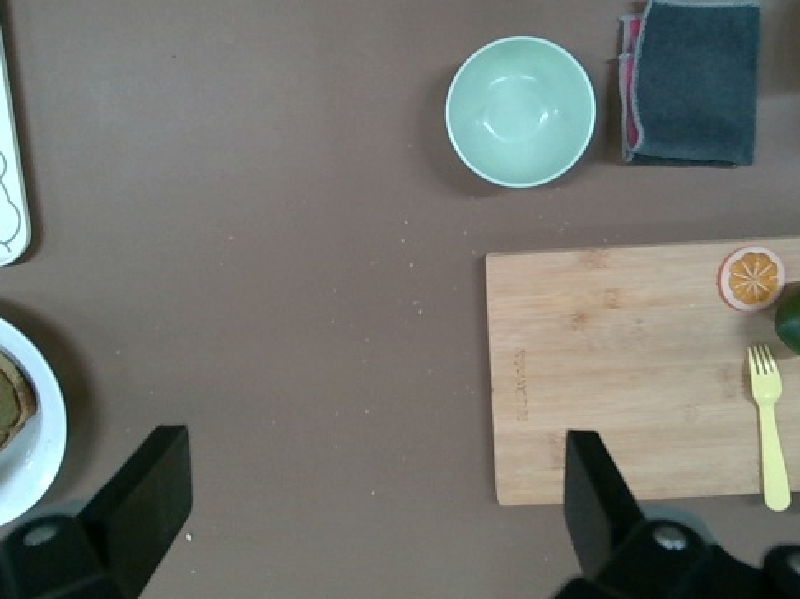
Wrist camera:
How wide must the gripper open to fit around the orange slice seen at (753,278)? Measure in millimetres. I'd put it at 59 millimetres.
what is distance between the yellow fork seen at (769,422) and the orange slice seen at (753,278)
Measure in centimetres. 13.4 centimetres or so.
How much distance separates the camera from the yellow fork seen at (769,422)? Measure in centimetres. Maybe 57.3 centimetres.
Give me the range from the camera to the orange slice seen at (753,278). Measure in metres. Close to 0.558 metres.
